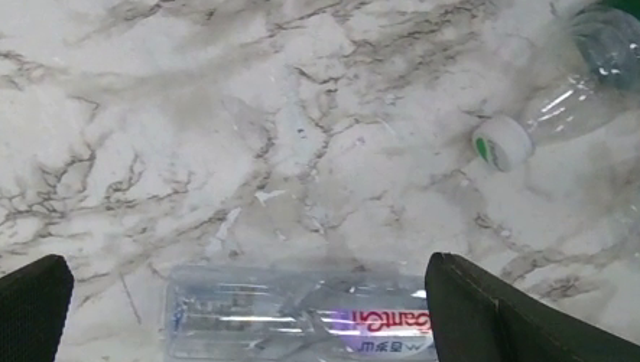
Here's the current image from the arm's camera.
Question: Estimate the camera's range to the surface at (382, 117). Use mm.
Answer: 395

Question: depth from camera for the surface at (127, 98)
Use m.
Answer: 0.35

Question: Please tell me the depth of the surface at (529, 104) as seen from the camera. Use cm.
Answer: 42

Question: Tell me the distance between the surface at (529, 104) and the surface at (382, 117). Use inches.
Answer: 4

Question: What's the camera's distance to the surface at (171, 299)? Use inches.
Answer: 14

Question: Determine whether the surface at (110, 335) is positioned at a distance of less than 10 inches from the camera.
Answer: no

